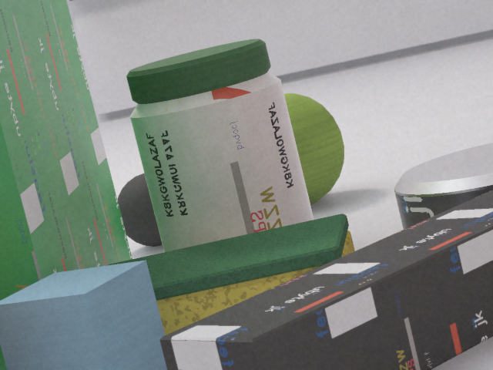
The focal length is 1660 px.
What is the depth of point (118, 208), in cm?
82.2
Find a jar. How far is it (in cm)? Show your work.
Location: (216, 145)
Edges: (141, 162), (291, 126)
Apparent size = sqrt((291 - 141)**2 + (162 - 126)**2) = 154 px
Real size ~ 6.9 cm
Depth = focal length * real size / apparent size = 1660 * 6.9 / 154 = 74.4 cm
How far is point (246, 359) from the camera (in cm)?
48.5
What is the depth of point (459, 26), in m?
1.572
